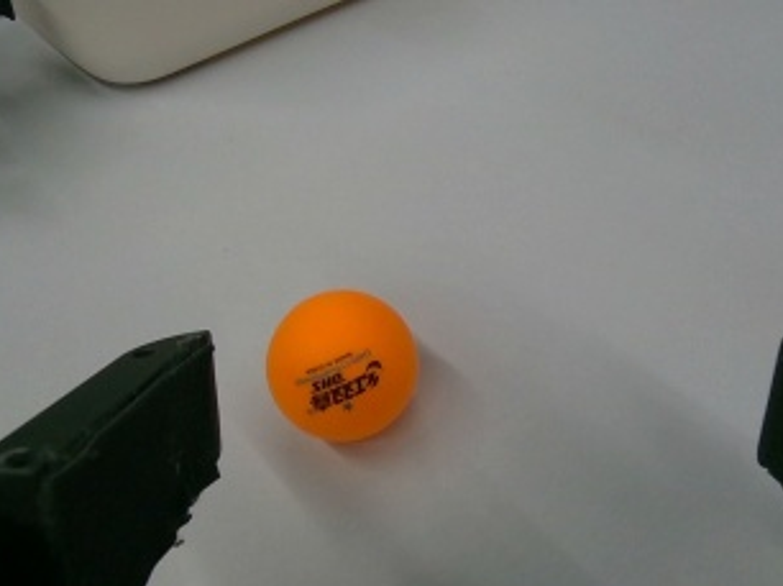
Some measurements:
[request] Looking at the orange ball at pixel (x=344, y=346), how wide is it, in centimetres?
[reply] ~3.7 centimetres.
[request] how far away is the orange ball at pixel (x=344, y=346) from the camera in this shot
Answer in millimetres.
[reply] ~132 millimetres.
